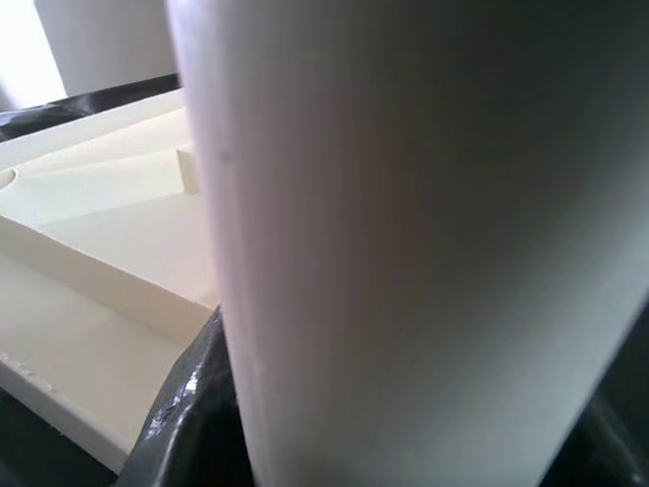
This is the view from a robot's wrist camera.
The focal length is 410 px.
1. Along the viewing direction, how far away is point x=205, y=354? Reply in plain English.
I'd estimate 2.6 inches.
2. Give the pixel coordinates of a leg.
x=406, y=222
